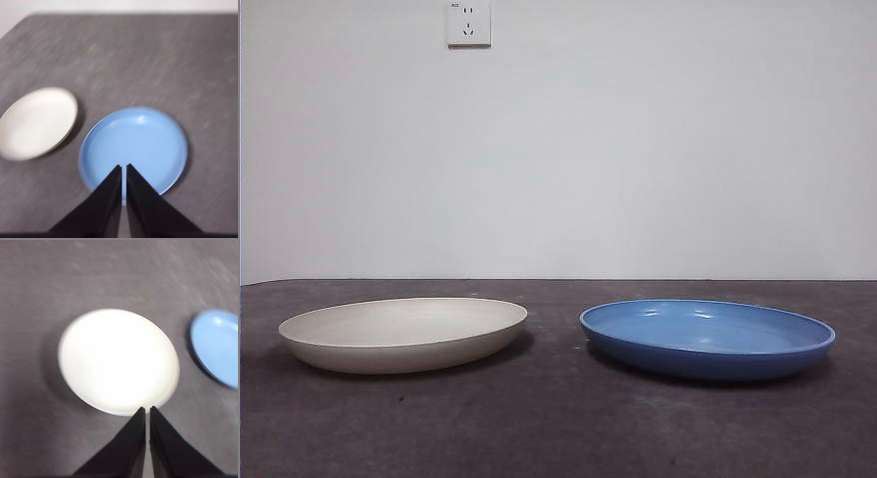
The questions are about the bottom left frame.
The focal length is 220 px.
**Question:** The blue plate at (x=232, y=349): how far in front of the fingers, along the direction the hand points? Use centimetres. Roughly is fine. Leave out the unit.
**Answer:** 38

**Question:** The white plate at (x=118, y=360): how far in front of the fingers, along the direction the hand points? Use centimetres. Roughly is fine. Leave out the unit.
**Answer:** 27

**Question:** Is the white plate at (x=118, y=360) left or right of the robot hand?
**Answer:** left

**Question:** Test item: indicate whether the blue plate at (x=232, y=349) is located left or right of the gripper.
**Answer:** right

